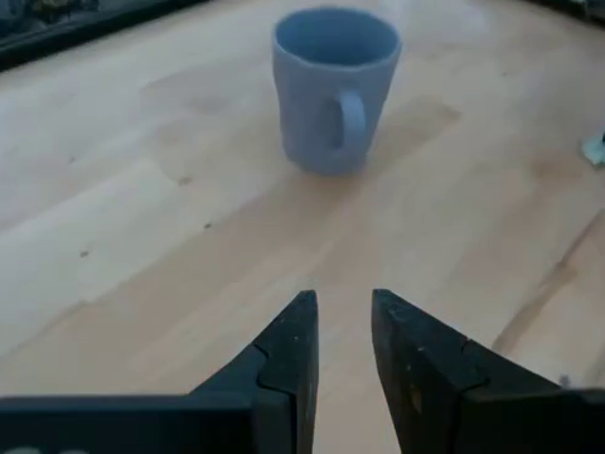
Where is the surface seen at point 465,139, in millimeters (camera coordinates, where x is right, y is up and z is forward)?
(147, 79, 366)

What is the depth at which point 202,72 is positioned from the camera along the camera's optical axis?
0.420 m

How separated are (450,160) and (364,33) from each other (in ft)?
0.414

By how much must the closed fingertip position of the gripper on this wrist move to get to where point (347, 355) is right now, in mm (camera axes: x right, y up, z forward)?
(16, -55, 129)

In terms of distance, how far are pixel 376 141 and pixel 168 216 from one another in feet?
0.612

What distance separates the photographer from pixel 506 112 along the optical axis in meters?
0.392

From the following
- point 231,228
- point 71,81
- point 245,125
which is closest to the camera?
point 231,228

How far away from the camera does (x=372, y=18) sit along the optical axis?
0.297m

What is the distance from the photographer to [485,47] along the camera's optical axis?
469mm

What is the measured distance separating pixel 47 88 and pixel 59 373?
0.297 metres

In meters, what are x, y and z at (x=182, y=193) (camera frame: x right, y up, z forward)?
(-0.093, 0.026, 0.315)

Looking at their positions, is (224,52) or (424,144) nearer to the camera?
(424,144)

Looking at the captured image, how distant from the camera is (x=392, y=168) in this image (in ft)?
1.113

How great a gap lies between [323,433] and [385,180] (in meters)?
0.195

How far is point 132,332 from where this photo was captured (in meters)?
0.244

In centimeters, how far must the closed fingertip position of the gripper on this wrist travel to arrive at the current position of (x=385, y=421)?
14.0

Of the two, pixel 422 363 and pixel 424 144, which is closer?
pixel 422 363

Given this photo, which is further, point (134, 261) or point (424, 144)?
point (424, 144)

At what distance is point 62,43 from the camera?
1.424 ft

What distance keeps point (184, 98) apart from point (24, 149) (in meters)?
0.143

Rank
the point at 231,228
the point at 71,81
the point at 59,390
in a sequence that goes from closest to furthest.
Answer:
the point at 59,390, the point at 231,228, the point at 71,81

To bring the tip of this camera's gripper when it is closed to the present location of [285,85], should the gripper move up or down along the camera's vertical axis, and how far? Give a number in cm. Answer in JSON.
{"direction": "up", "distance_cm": 11.7}

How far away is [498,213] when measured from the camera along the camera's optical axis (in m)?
0.311

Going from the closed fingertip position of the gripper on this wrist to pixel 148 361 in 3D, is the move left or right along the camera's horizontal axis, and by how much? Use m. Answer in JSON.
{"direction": "left", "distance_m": 0.099}

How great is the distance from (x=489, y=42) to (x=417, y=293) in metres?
0.366

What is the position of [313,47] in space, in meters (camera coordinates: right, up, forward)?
(0.008, 0.135, 0.307)

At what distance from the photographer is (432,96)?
0.405 meters
